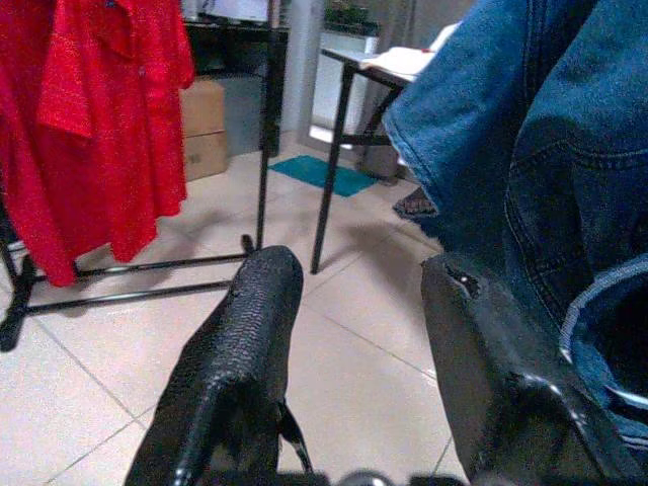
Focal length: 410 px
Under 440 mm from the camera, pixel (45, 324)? no
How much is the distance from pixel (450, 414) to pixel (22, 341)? about 1175 mm
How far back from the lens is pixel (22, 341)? about 968 mm
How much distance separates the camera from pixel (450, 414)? about 78 mm
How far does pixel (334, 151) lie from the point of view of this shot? about 1121 mm
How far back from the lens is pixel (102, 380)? about 918 mm
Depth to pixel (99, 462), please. about 787 mm
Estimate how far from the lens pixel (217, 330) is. about 65 mm
